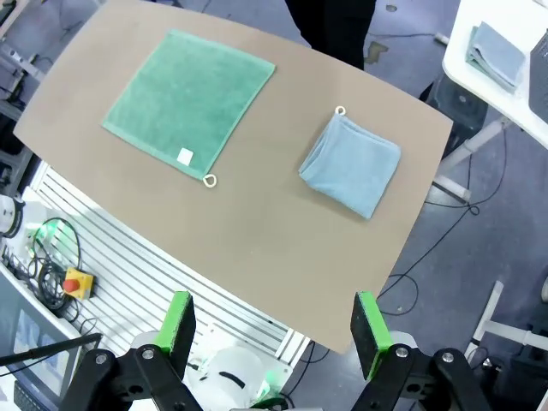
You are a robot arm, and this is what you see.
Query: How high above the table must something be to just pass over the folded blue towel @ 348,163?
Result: 5.5 cm
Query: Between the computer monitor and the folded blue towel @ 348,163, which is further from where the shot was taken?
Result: the computer monitor
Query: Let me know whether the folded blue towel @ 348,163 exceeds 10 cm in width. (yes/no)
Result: yes
